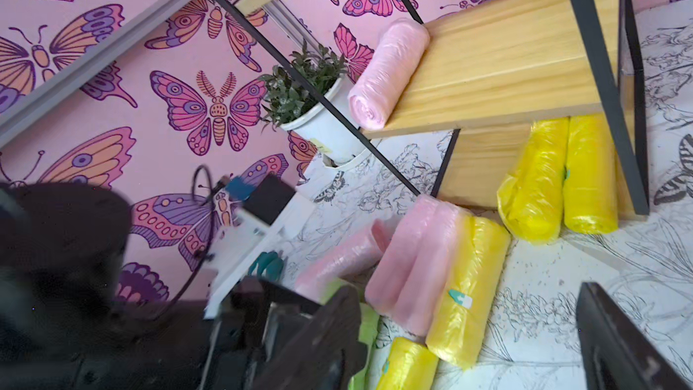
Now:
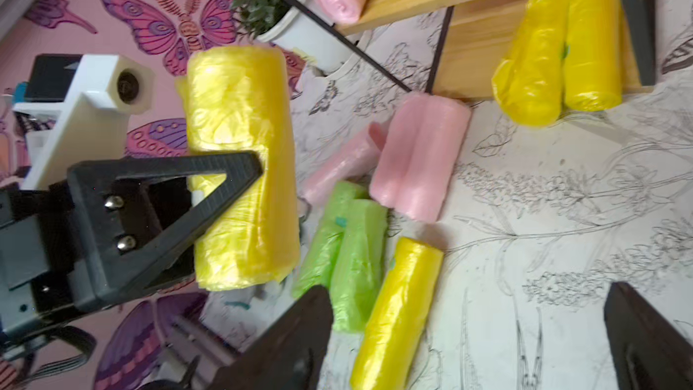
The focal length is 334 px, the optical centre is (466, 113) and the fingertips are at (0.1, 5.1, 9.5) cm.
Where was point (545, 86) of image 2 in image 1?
[546, 205]
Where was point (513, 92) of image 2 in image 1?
[515, 207]
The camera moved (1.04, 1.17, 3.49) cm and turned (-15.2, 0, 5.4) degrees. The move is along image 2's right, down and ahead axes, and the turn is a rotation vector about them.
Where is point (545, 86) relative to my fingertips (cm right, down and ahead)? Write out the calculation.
Match in image 1: (546, 205)
Lens distortion: small, but non-square pixels can throw off triangulation
Depth ≈ 32.5 cm
Right of the camera ≈ 7.6 cm
Down from the camera ≈ -2.5 cm
Offset = (right, down, depth) − fingertips = (7.6, -2.5, 32.5) − (0.1, 5.1, 9.5) = (7.5, -7.6, 23.0) cm
Would the fingertips close on that exact spot? no
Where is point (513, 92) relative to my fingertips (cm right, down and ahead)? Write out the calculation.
Match in image 1: (515, 207)
Lens distortion: small, but non-square pixels can throw off triangulation
Depth ≈ 34.1 cm
Right of the camera = (x − centre x) × depth ÷ focal length = (513 − 466) × 34.1 ÷ 334 = 4.8 cm
Down from the camera = (y − centre y) × depth ÷ focal length = (92 − 113) × 34.1 ÷ 334 = -2.1 cm
Offset = (right, down, depth) − fingertips = (4.8, -2.1, 34.1) − (0.1, 5.1, 9.5) = (4.7, -7.2, 24.6) cm
Would the fingertips close on that exact spot? no
